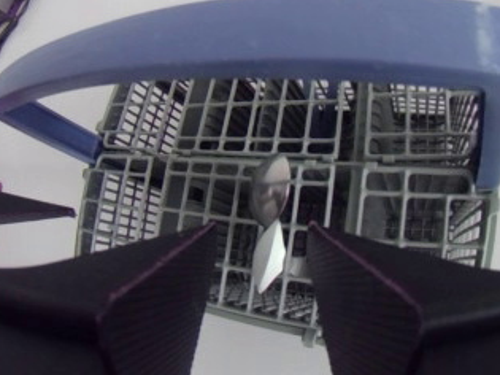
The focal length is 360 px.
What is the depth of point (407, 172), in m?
0.134
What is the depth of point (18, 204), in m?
0.121
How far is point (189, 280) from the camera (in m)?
0.076
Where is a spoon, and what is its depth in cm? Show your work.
Pixel: (272, 173)
Edge pixels: (263, 291), (272, 157)
Size in the image = sqrt((272 - 263)^2 + (291 - 157)^2) = 134 px
Actual size ≈ 5.0 cm
Depth = focal length * actual size / size in the image = 360 * 5.0 / 134 = 13.4 cm
